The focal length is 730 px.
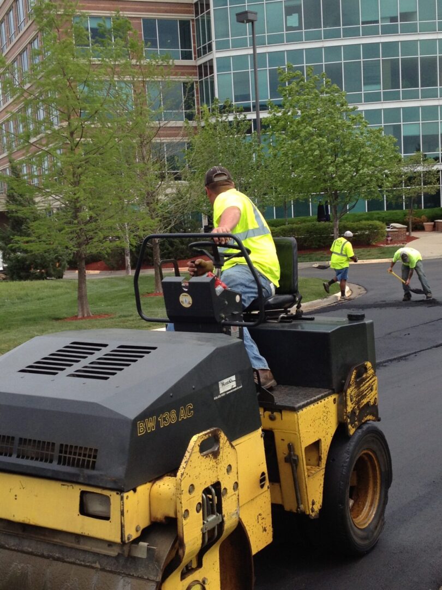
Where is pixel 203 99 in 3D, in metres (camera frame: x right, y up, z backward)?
(-1.19, 13.58, -50.81)

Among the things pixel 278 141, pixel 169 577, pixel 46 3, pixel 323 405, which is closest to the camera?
pixel 169 577

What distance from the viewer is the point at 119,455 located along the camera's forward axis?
293cm

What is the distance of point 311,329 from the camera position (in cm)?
450

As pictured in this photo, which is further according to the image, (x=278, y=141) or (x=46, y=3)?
(x=278, y=141)

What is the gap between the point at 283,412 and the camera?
13.3 feet

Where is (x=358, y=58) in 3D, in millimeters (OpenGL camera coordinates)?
(8653, 14915, -46156)

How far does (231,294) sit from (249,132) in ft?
149

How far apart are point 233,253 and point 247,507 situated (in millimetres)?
1632

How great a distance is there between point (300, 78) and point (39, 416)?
3353 centimetres

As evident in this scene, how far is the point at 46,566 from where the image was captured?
3115mm

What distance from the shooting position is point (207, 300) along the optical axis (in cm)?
412

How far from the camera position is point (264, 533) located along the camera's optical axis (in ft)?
12.5

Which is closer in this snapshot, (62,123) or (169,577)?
(169,577)

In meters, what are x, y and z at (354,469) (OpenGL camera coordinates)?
(0.89, -1.17, -4.89)

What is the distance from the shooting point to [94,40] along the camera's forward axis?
21656 millimetres

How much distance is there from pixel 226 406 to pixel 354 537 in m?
1.64

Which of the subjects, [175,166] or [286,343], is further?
[175,166]

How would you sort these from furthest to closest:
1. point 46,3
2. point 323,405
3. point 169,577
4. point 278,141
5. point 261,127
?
point 261,127
point 278,141
point 46,3
point 323,405
point 169,577

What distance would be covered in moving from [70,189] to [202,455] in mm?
14676

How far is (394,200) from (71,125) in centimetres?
3063

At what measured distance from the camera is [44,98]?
1734 centimetres

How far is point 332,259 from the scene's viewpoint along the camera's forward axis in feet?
65.8
